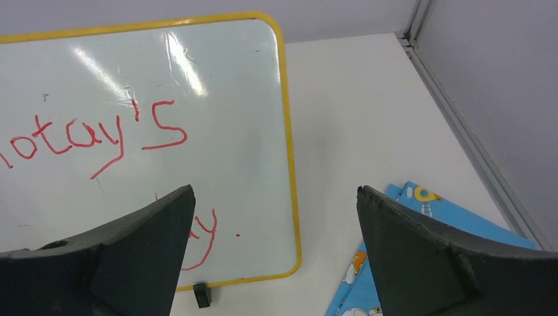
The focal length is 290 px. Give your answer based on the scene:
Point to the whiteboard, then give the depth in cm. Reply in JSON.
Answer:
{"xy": [229, 85], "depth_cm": 25.4}

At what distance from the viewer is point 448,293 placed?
0.069m

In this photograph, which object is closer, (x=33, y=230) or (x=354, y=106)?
(x=33, y=230)

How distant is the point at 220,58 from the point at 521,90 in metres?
0.441

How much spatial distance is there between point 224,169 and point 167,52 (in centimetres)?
11.6

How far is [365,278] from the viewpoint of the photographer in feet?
1.118

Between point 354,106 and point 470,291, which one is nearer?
point 470,291

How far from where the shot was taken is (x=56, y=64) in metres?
0.238

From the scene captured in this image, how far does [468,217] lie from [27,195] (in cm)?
50.8

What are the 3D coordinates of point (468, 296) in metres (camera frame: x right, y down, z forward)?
(0.042, 0.030, 0.062)

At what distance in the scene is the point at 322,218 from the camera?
0.393m

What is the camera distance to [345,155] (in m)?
0.449

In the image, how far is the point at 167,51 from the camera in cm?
24.1

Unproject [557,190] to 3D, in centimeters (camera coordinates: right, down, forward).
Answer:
(38.0, 4.3, 38.3)

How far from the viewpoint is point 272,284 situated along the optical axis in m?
0.350

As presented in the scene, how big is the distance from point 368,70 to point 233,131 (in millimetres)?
395

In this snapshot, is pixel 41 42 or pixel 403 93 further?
pixel 403 93

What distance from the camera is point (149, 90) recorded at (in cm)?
25.0
